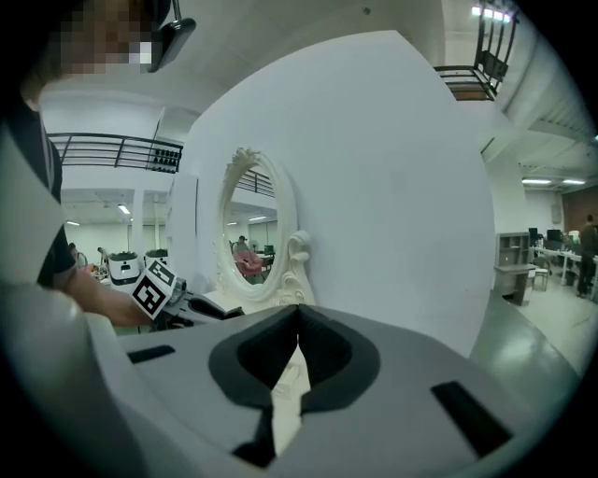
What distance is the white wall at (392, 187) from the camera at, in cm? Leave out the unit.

31.0

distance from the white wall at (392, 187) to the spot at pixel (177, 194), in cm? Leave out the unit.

169.0

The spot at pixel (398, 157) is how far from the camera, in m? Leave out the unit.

0.293

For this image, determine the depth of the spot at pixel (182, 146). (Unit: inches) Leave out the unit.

106.8

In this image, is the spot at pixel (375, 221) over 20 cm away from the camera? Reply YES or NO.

YES

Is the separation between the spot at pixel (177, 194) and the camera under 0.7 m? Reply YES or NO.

NO

